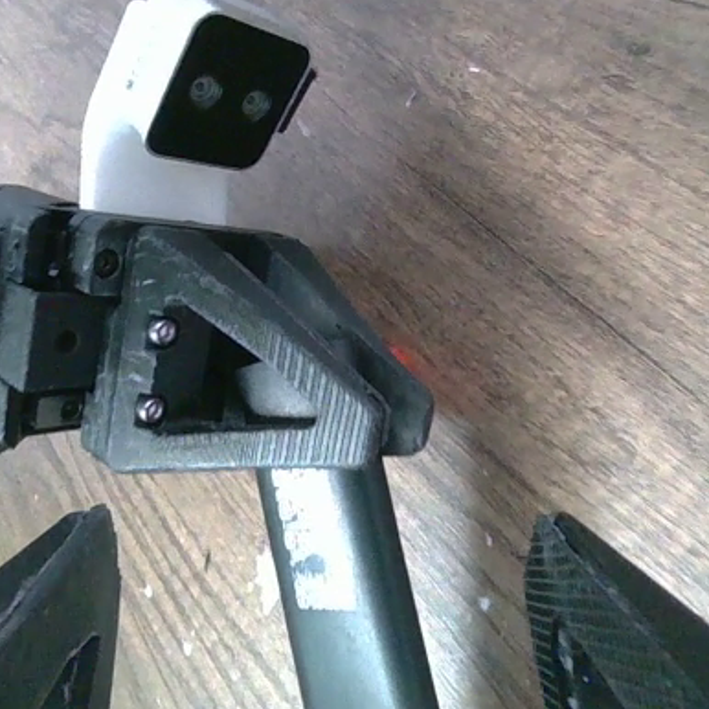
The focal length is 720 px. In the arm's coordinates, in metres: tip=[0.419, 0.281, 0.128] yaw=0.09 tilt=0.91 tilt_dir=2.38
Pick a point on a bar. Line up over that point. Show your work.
Bar: pixel (342, 594)
Spot straight below the gripper: (630, 505)
Error right in the picture ≈ -0.051 m
Error up in the picture ≈ -0.020 m
Picture right, in the arm's axes = (cos(yaw), sin(yaw)) = (cos(0.09), sin(0.09)) = (0.996, 0.090)
Picture up, in the arm's axes = (-sin(yaw), cos(yaw)) = (-0.090, 0.996)
Move = error right × picture right + error up × picture up = -0.051 × (0.996, 0.090) + (-0.020) × (-0.090, 0.996) = (-0.049, -0.025) m
Goal = tip + move = (0.419, 0.281) + (-0.049, -0.025) = (0.370, 0.256) m
Distance to move = √((-0.049)² + (-0.025)²) = 0.055 m
Already lined up (within 0.02 m)? 0.055 ≥ 0.02, so no
